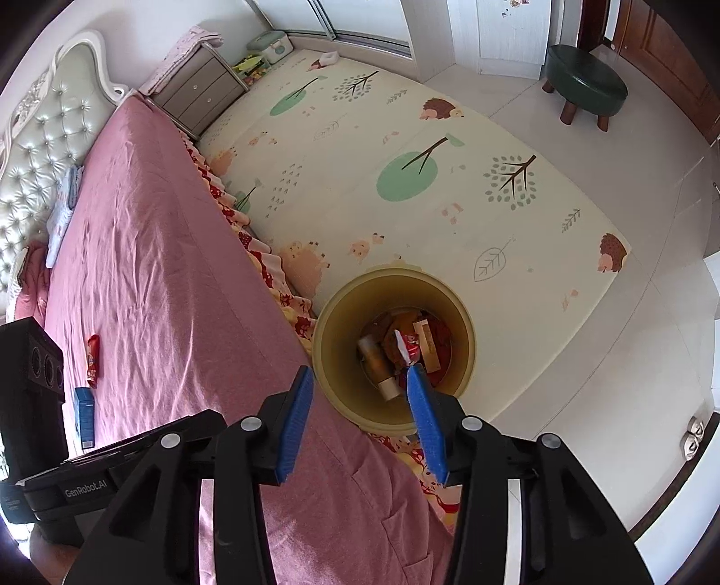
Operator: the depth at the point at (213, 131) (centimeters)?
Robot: about 117.0 centimeters
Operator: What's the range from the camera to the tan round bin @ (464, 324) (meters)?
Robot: about 0.434 meters
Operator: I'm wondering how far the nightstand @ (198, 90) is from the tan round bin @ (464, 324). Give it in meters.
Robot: about 1.644 meters
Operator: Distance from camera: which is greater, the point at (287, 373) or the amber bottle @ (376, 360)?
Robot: the amber bottle @ (376, 360)
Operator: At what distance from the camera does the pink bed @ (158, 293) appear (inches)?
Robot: about 12.5 inches
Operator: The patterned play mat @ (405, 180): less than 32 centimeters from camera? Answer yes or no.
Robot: no
